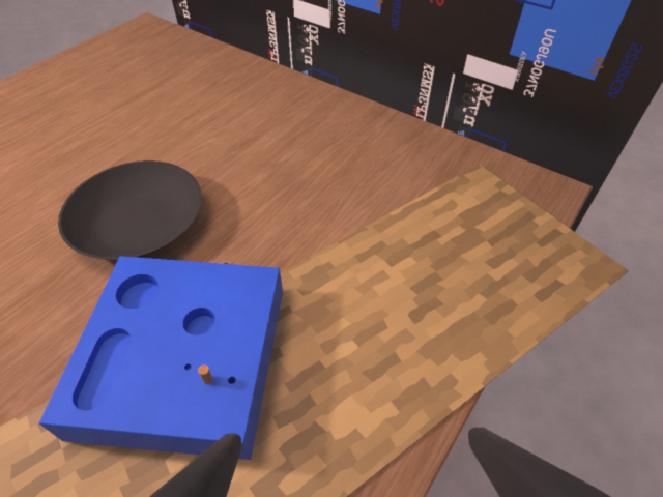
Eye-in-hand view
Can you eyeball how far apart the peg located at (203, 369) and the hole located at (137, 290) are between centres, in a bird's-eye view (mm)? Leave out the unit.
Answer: 113
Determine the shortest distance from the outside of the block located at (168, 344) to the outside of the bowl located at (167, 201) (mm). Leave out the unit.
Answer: 8
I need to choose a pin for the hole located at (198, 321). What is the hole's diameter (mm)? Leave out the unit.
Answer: 27
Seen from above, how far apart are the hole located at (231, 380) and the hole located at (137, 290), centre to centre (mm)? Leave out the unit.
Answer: 127
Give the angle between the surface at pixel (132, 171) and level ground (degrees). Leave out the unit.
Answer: 50
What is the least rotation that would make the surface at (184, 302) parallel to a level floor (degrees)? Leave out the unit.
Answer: 0
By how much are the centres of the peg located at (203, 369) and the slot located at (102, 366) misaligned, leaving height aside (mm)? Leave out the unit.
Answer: 86
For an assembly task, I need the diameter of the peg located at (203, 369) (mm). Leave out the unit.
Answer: 8
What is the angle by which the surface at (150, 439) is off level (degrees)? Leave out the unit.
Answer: 90
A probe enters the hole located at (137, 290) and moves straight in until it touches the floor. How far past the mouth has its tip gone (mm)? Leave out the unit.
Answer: 13
